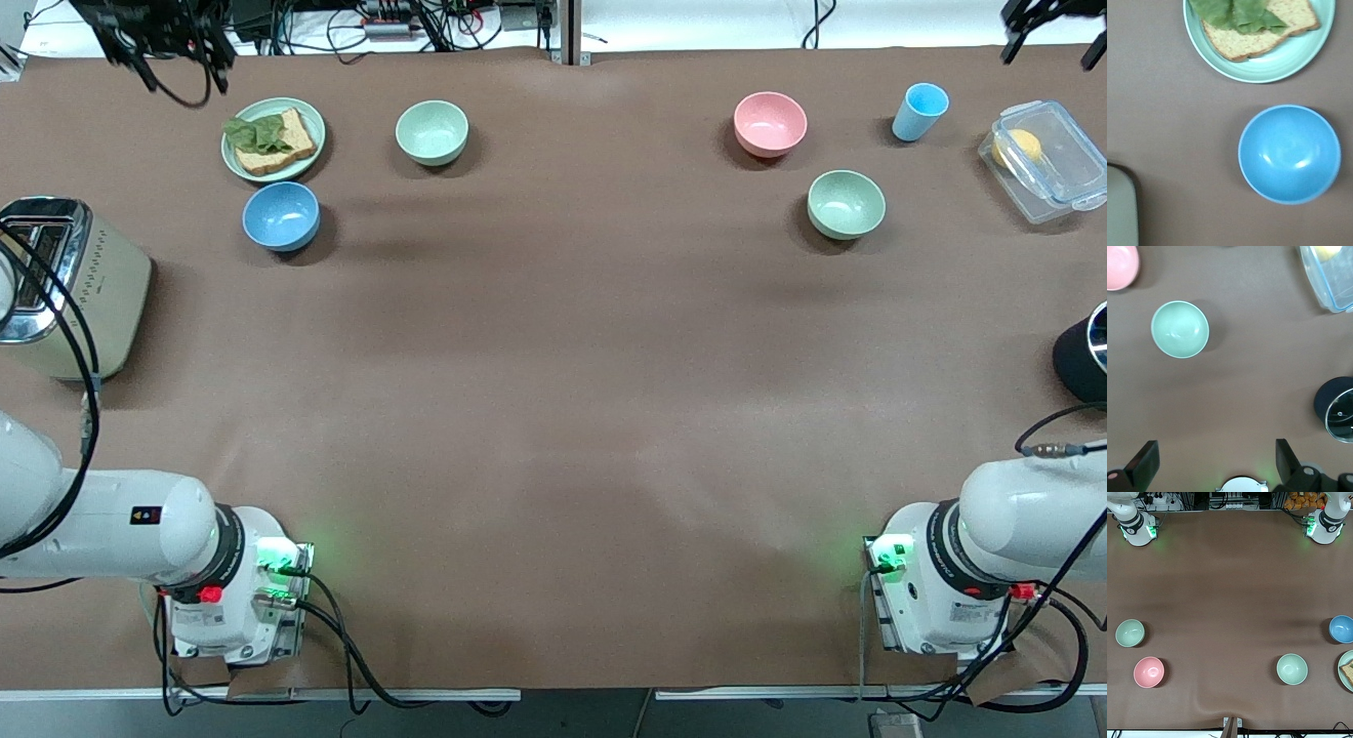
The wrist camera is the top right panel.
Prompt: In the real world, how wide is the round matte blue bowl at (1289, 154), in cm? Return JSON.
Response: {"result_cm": 13.8}

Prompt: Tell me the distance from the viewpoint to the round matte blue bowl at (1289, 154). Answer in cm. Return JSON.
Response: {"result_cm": 45.8}

